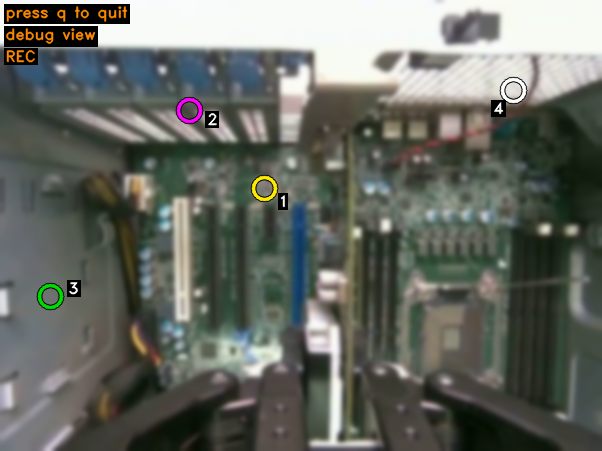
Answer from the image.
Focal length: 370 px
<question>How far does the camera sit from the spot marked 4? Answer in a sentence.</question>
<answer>The camera sees the spot marked 4 at a depth of 20.6 centimeters.</answer>
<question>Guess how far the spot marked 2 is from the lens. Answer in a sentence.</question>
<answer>The distance between the lens and the spot marked 2 is 17.1 centimeters.</answer>
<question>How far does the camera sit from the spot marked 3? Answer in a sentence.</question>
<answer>Looking through the camera, the spot marked 3 is about 17.9 centimeters away.</answer>
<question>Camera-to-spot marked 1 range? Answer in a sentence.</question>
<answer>The distance from the camera to the spot marked 1 comes out to 26.8 centimeters.</answer>
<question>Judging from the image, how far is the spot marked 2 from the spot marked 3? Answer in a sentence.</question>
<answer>The actual distance between the spot marked 2 and the spot marked 3 is close to 11.3 centimeters.</answer>
